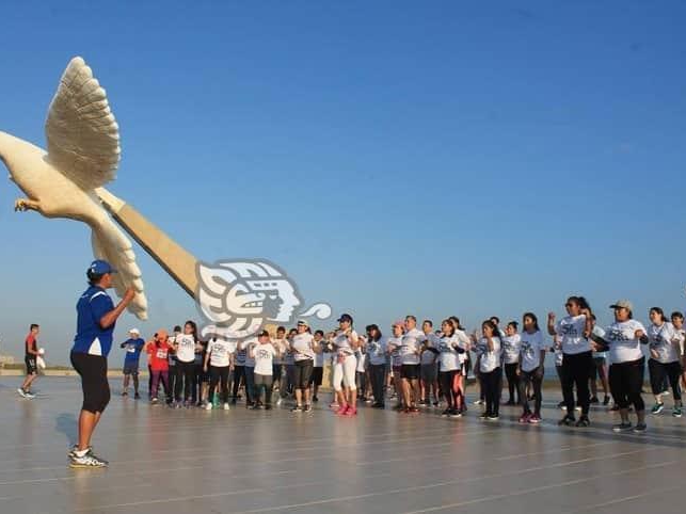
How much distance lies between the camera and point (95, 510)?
3.82 metres

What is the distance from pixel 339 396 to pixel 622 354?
468 cm

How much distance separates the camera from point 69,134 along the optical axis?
9679 mm

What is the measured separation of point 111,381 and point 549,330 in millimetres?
16919

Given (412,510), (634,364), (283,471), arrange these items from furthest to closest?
(634,364)
(283,471)
(412,510)

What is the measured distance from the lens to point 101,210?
1066 cm

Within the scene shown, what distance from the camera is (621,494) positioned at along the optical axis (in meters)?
4.50

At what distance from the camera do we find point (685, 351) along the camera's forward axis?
27.0ft

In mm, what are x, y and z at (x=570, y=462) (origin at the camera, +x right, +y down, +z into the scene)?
(1941, 1755, 5841)

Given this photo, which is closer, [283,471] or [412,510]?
[412,510]

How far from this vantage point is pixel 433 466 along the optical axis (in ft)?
18.3

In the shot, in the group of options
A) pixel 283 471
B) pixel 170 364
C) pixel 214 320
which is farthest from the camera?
pixel 214 320

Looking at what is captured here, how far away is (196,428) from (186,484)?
4.07m

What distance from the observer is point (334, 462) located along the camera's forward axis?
5749 millimetres

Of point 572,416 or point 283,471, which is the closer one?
point 283,471

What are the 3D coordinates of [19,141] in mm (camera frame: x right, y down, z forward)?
(-4899, -1753, 10225)

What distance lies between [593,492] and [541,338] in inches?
224

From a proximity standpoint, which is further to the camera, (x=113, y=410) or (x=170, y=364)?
(x=170, y=364)

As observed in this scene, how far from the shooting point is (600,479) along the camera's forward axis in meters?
5.04

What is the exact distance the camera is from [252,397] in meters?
12.4

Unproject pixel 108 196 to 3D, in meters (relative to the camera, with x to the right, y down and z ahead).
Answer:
(-5.77, -1.48, 16.63)

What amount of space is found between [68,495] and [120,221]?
1446cm

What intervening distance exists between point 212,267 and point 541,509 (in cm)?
1595
